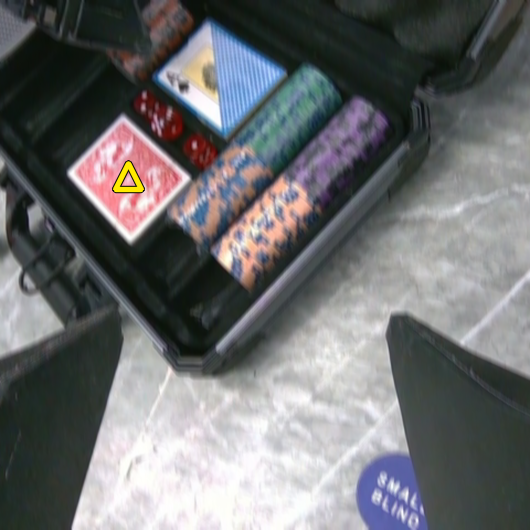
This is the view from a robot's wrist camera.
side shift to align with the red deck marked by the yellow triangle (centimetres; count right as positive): -10.1
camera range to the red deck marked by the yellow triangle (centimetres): 35.8
